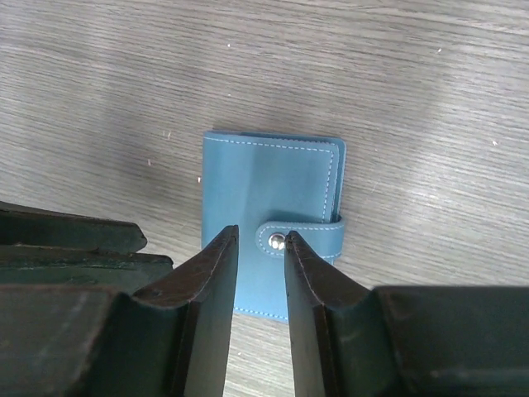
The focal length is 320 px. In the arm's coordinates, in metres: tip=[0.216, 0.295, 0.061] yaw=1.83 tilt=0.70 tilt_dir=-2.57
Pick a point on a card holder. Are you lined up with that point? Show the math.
Card holder: pixel (273, 185)
Where the gripper would land if lowered vertically: (271, 222)
Offset right in the picture: about 0.000 m
Offset up in the picture: about 0.020 m
Picture right, in the arm's axes = (cos(yaw), sin(yaw)) = (cos(1.83), sin(1.83)) = (-0.256, 0.967)
Picture up, in the arm's axes = (-sin(yaw), cos(yaw)) = (-0.967, -0.256)
Move = offset right * picture right + offset up * picture up = 0.000 * (-0.256, 0.967) + 0.020 * (-0.967, -0.256) = (-0.019, -0.005) m
New position = tip + move = (0.216, 0.295) + (-0.019, -0.005) = (0.197, 0.290) m
Length of the move = sqrt((-0.019)^2 + (-0.005)^2) = 0.01965 m
Lined up (within 0.02 m)? 0.01965 < 0.02, so yes
